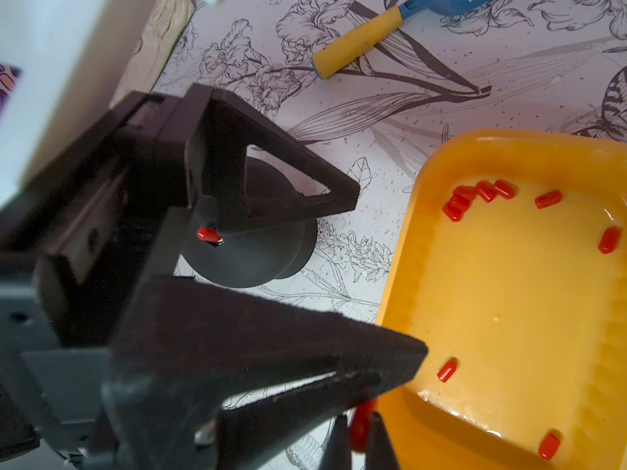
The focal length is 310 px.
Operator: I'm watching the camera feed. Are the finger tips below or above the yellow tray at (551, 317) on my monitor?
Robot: below
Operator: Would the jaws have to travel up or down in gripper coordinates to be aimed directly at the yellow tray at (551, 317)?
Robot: down
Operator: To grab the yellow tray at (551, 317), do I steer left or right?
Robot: right
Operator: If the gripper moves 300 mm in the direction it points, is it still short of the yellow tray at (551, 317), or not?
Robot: no
